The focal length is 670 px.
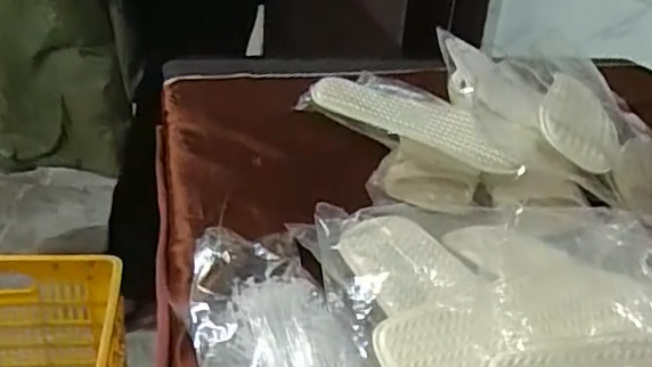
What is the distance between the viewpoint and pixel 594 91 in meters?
0.869

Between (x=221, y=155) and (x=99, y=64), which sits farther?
(x=99, y=64)

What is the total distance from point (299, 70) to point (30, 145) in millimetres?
871

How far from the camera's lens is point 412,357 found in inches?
18.72

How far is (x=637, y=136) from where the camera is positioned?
94.5 cm

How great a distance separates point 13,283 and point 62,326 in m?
0.146

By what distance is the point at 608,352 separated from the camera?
1.441ft

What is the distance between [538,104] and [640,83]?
68.0 cm

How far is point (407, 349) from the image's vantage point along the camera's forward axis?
0.482 m

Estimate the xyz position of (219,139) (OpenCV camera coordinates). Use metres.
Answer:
(-0.153, -0.062, 0.970)

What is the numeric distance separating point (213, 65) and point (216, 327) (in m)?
0.785

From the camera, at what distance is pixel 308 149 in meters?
0.957

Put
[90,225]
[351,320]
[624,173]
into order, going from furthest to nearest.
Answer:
[90,225] → [624,173] → [351,320]

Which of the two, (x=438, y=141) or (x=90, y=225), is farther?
(x=90, y=225)

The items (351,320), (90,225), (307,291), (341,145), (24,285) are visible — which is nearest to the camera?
(351,320)

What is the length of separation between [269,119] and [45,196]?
68.85 inches

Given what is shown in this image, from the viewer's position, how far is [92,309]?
141.8 centimetres

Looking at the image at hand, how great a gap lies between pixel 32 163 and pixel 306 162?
119.4 cm

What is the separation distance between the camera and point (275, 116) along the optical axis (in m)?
0.995

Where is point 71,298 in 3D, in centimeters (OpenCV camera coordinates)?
(-53.7, 24.2, 140.3)

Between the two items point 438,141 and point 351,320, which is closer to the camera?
point 351,320

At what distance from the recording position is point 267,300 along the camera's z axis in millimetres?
593

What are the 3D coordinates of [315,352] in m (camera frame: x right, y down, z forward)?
(-0.009, 0.141, 0.552)
